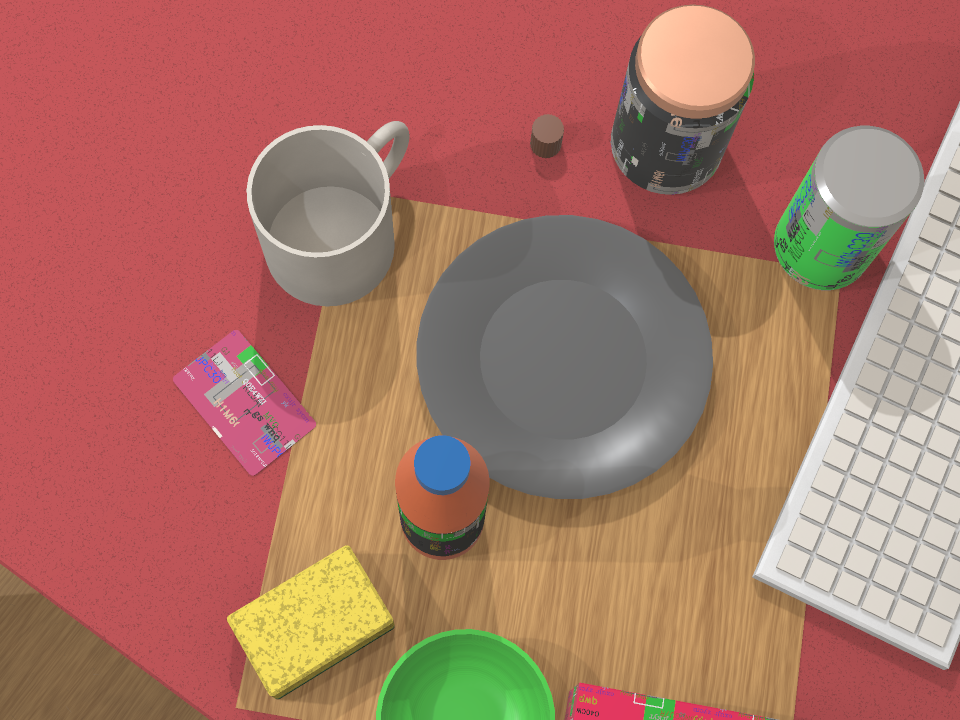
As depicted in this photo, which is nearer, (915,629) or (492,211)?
(915,629)

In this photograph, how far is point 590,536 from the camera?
0.93 m

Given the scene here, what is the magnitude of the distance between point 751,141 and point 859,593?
0.32 m

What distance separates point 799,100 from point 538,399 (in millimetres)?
288

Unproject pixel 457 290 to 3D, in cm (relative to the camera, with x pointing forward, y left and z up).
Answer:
(96.2, 1.5, 4.6)

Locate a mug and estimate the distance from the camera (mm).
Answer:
(326,210), 986 mm

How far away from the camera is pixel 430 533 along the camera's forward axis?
32.90 inches

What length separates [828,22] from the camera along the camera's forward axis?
1041mm

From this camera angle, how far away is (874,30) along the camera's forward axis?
104.0 centimetres

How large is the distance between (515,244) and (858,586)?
0.31 m

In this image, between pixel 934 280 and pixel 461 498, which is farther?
pixel 934 280

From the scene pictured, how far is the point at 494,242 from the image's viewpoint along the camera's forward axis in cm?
97.0

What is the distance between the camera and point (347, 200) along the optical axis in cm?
98.8

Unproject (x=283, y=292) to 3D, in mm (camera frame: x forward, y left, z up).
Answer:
(973, 131, 45)

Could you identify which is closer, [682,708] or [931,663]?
[682,708]

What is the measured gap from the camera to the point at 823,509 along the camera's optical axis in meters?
0.92

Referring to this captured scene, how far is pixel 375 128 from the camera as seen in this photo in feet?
3.31

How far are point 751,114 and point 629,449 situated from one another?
0.26 m

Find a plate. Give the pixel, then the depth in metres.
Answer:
(565, 356), 0.960 metres
